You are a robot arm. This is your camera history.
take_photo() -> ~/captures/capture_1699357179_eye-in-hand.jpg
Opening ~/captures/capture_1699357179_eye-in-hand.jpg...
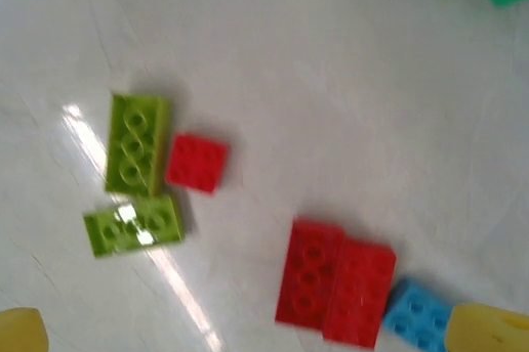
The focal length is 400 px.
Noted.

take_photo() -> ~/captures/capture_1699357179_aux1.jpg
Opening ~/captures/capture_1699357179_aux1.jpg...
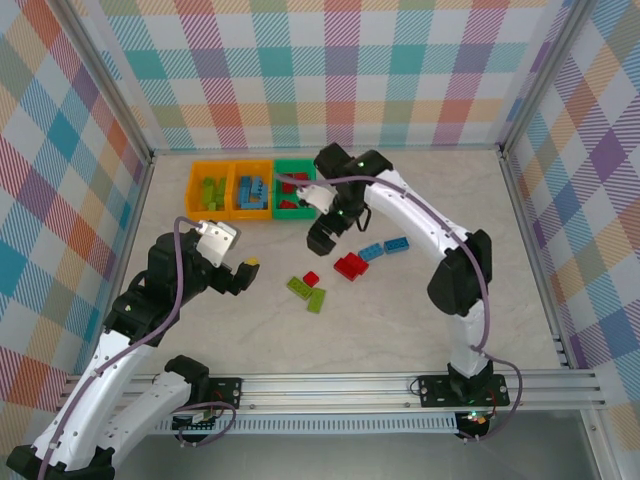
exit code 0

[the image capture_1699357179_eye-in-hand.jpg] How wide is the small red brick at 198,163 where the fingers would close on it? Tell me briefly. Approximately 3.4 centimetres.
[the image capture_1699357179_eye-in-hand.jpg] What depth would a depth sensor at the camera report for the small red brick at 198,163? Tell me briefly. The depth is 24.5 centimetres.
